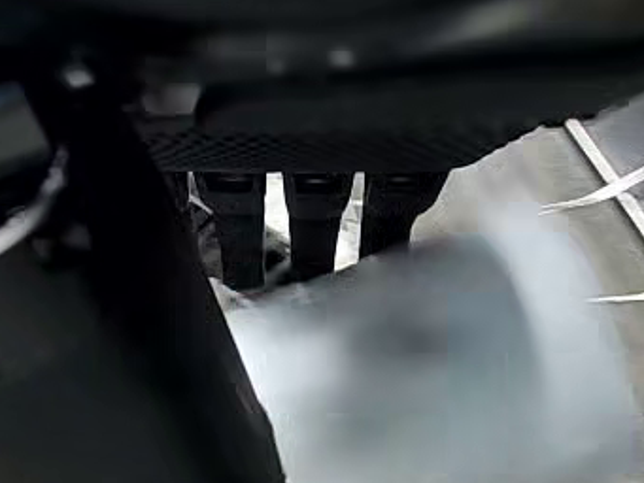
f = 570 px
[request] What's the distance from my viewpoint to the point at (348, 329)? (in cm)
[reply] 13.1 cm or so.
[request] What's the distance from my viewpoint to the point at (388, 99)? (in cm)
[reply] 6.1 cm or so.
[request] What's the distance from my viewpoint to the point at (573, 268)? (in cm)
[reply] 12.8 cm or so.
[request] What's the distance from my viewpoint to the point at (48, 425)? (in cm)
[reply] 4.9 cm or so.
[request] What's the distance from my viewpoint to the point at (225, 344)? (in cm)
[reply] 6.3 cm or so.
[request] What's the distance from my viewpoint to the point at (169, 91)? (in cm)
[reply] 5.6 cm or so.
